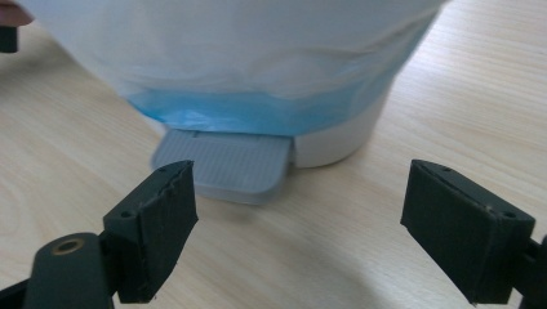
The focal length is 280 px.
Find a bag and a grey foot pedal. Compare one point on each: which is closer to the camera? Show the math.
Bag: at (226, 66), depth ≈ 10.2 cm
Grey foot pedal: at (240, 160), depth ≈ 14.0 cm
Compare the depths: 10.2 < 14.0
Closer to the camera: bag
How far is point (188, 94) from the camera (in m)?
0.12
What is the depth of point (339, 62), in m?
0.10
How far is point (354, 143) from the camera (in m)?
0.16
